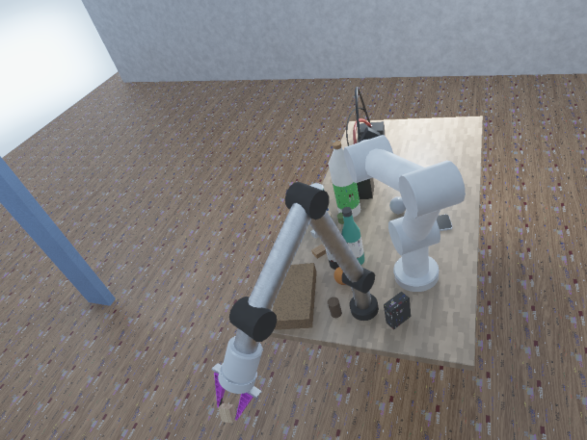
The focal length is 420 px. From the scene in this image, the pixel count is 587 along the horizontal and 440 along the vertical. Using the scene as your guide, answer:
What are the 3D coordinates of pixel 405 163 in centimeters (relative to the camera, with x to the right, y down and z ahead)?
(27.6, -14.0, 104.2)

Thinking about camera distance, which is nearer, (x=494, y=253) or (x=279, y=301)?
(x=279, y=301)

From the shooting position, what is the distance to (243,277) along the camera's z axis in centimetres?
251.9

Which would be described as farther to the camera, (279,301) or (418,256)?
(279,301)

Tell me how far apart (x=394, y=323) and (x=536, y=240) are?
143.6 cm

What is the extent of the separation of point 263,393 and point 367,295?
98.0 cm

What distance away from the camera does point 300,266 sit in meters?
1.44

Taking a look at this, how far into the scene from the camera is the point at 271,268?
854 millimetres

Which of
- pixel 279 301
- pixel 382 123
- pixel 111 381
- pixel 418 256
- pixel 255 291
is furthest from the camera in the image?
pixel 111 381

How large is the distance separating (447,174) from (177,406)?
1.69m

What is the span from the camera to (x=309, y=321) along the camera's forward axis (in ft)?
4.18

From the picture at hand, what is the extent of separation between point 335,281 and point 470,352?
0.47m

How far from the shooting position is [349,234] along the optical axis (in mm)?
1352

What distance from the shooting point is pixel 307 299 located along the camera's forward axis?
1323 mm

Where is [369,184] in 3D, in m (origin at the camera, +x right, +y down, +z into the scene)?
(0.296, -0.138, 1.641)

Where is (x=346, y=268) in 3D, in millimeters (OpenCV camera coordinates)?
(139, 127, 1110)

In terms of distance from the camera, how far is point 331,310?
128.7 centimetres

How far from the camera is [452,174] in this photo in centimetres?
94.0

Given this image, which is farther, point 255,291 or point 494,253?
point 494,253

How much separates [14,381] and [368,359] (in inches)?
75.94

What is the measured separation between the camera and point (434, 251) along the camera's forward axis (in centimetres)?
141.3

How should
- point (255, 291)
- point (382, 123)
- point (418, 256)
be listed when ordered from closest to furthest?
1. point (255, 291)
2. point (418, 256)
3. point (382, 123)

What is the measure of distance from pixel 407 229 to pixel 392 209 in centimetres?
42.1
